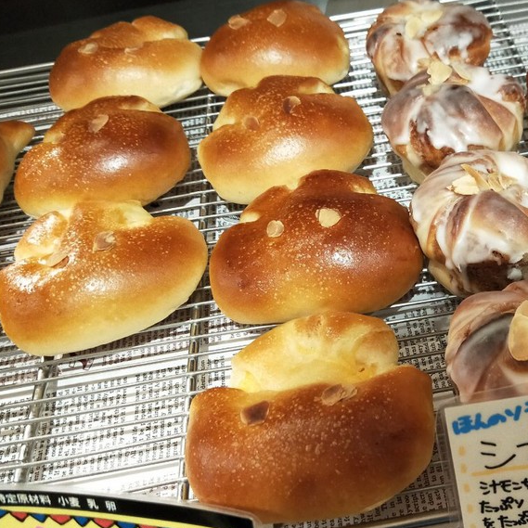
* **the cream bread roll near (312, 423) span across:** 113 millimeters
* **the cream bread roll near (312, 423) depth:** 468 millimeters
